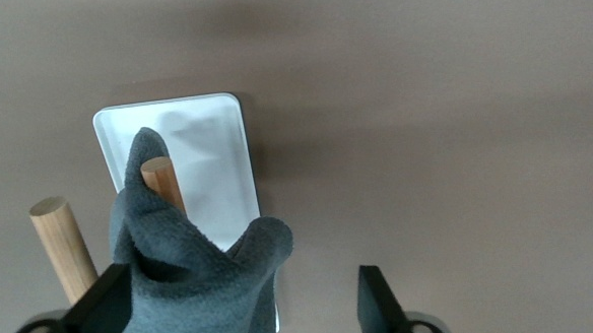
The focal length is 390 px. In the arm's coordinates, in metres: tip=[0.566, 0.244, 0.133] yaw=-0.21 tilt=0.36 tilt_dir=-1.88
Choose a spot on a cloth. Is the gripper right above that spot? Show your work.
Cloth: pixel (203, 298)
Where the gripper would land: (246, 273)
Error right in the picture ≈ -0.016 m
Error up in the picture ≈ 0.003 m
Picture right, in the arm's axes = (cos(yaw), sin(yaw)) = (cos(-0.21), sin(-0.21)) = (0.978, -0.208)
Picture up, in the arm's axes = (-sin(yaw), cos(yaw)) = (0.208, 0.978)
Move = error right * picture right + error up * picture up = -0.016 * (0.978, -0.208) + 0.003 * (0.208, 0.978) = (-0.015, 0.006) m
New position = tip + move = (0.566, 0.244) + (-0.015, 0.006) = (0.551, 0.250) m
Length of the move = sqrt((-0.015)^2 + 0.006^2) = 0.016 m
Lined up (within 0.02 m)? 0.016 < 0.02, so yes
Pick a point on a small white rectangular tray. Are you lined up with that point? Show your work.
Small white rectangular tray: pixel (201, 128)
Where the gripper would land: (246, 273)
Error right in the picture ≈ -0.044 m
Error up in the picture ≈ 0.004 m
Picture right, in the arm's axes = (cos(yaw), sin(yaw)) = (cos(-0.21), sin(-0.21)) = (0.978, -0.208)
Picture up, in the arm's axes = (-sin(yaw), cos(yaw)) = (0.208, 0.978)
Move = error right * picture right + error up * picture up = -0.044 * (0.978, -0.208) + 0.004 * (0.208, 0.978) = (-0.042, 0.013) m
New position = tip + move = (0.566, 0.244) + (-0.042, 0.013) = (0.524, 0.257) m
Length of the move = sqrt((-0.042)^2 + 0.013^2) = 0.044 m
Lined up (within 0.02 m)? 0.044 >= 0.02, so no
